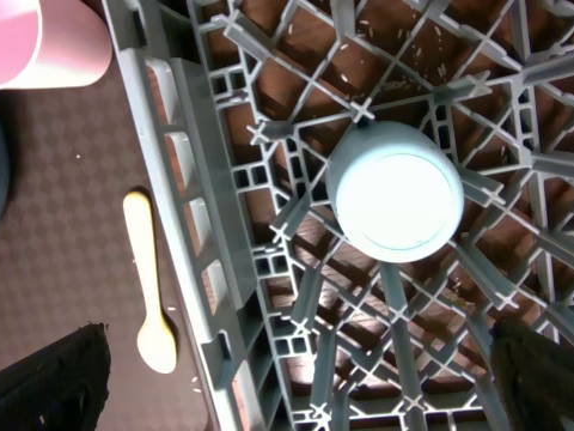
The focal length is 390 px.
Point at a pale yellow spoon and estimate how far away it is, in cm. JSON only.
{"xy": [156, 341], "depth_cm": 32.7}
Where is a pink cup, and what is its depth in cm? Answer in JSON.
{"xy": [10, 43], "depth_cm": 24.6}
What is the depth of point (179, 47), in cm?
24.6
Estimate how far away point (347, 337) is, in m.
0.31
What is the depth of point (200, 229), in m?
0.23
